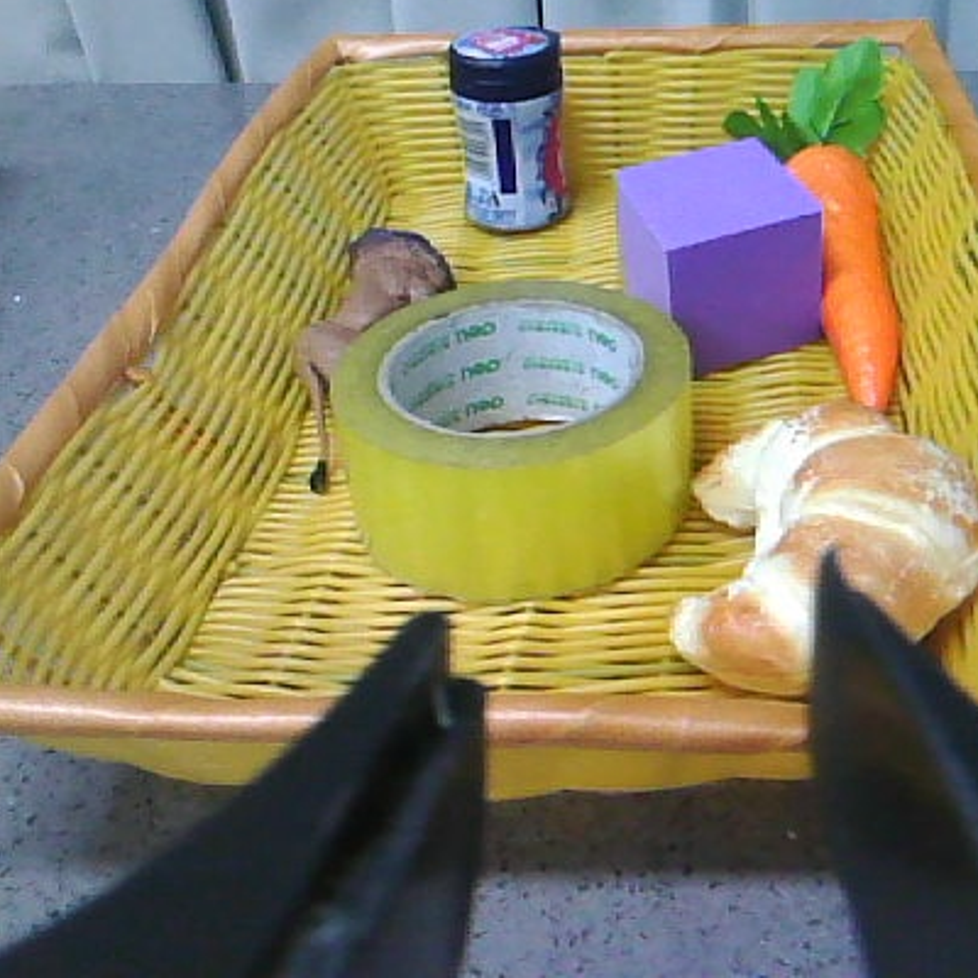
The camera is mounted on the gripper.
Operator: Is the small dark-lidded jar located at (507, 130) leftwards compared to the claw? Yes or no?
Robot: Yes
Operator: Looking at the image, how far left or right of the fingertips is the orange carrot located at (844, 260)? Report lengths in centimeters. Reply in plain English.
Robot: With respect to the gripper tips, the lateral displacement of the orange carrot located at (844, 260) is 8.0 centimeters to the right.
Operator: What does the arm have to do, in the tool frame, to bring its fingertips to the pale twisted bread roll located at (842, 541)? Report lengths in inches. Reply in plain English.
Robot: The TCP reaches the pale twisted bread roll located at (842, 541) after a tool-frame translation of 2.0 inches to the right, 2.9 inches down and 6.5 inches forward.
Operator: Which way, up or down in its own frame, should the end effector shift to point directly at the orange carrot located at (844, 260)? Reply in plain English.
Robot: For pointing at the orange carrot located at (844, 260), the required vertical shift in gripper coordinates is down.
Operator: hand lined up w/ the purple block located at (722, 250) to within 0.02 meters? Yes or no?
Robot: No
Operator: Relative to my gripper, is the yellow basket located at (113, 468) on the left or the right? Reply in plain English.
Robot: The yellow basket located at (113, 468) is positioned to the gripper's left.
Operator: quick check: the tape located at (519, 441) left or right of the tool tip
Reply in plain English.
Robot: For alignment with the tape located at (519, 441), the direction of travel is left.
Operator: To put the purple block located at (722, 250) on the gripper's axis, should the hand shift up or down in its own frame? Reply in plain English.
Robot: In gripper coordinates, pointing straight at the purple block located at (722, 250) requires the gripper to move down.
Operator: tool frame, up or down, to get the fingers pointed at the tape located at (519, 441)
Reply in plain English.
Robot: For pointing at the tape located at (519, 441), the required vertical shift in the tool frame is down.
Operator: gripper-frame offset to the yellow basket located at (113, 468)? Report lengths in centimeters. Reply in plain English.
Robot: In the tool frame, the offset from the fingertips to the yellow basket located at (113, 468) is 15.0 centimeters to the left, 8.1 centimeters down and 21.9 centimeters forward.
